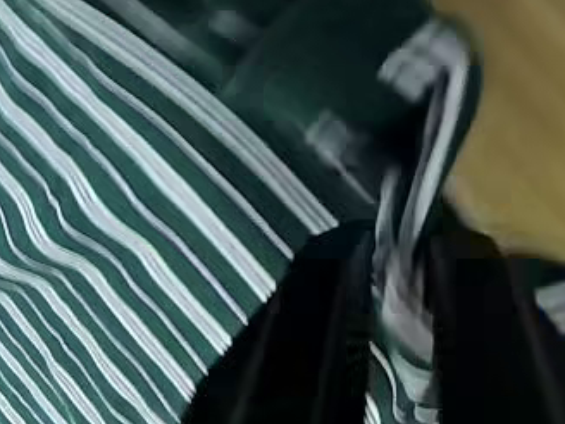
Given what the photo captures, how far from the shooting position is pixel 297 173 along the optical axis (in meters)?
0.151

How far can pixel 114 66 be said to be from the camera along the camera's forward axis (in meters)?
0.175

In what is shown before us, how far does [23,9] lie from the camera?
191 millimetres

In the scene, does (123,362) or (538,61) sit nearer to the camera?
(538,61)

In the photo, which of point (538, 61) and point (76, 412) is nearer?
point (538, 61)

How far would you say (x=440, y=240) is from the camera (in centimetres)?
8.3

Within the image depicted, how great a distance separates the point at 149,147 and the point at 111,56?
0.099 feet

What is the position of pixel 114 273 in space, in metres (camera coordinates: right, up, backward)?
(-0.060, -0.022, -0.211)

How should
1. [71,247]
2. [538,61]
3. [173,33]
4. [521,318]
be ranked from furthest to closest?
[71,247] → [173,33] → [538,61] → [521,318]

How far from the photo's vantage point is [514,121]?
4.93 inches

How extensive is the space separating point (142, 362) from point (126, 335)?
0.040ft

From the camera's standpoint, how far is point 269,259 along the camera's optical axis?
16.5cm

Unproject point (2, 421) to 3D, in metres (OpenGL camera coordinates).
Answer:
(-0.133, -0.101, -0.291)

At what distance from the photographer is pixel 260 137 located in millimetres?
154

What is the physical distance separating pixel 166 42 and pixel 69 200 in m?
0.081

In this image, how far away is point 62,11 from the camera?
17.7 centimetres

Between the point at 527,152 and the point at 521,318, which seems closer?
the point at 521,318

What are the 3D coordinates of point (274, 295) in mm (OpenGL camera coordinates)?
(-1, -12, -76)

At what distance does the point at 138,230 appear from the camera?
7.72 inches

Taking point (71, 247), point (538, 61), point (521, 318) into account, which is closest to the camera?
point (521, 318)

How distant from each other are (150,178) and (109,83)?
33 millimetres

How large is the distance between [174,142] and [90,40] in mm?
41

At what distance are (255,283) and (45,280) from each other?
108 millimetres
